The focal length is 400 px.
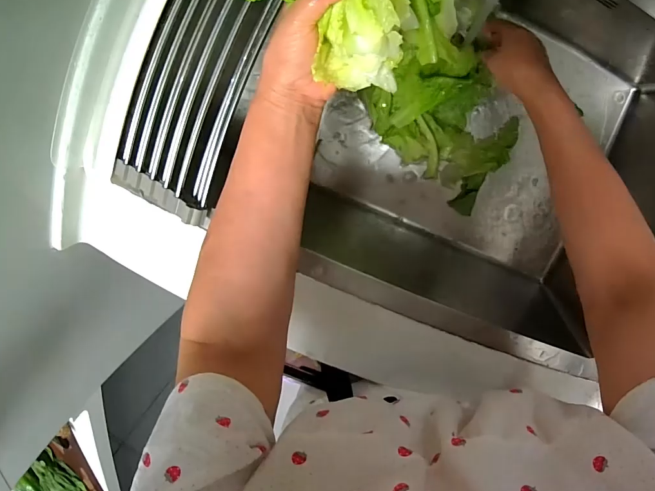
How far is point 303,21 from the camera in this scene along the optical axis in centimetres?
22.9

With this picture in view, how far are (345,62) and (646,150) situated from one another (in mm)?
477

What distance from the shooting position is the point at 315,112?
0.29 metres

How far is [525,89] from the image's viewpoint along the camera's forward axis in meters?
0.30

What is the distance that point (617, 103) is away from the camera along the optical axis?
0.42 metres

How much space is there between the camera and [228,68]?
324mm

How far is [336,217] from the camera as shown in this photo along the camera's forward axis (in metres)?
0.57

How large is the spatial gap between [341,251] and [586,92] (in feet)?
1.39

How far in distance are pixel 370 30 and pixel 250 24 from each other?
0.494ft

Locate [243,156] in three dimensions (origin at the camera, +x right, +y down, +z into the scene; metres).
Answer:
(-0.063, -0.062, 0.278)

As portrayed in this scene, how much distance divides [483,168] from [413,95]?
137mm

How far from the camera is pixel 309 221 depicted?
58.8cm

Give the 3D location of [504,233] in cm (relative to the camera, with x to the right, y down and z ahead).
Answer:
(24.7, -1.7, 51.6)

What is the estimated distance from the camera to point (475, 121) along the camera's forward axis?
0.48 meters

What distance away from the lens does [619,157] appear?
0.46m

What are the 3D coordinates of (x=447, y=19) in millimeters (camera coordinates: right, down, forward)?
(80, -169, 251)
